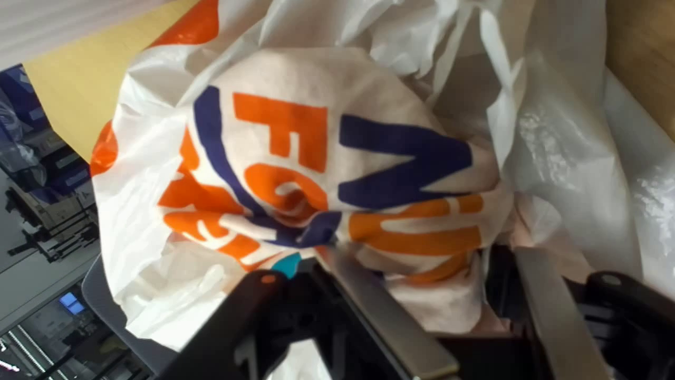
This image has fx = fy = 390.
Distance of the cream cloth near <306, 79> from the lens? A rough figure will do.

13cm

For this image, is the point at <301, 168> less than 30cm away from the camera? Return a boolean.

True

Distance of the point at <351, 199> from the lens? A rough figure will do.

13cm

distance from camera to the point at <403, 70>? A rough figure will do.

14cm

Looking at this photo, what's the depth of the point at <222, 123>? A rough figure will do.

14cm

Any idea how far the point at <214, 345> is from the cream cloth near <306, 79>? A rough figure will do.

8cm

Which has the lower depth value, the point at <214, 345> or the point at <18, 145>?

The point at <214, 345>

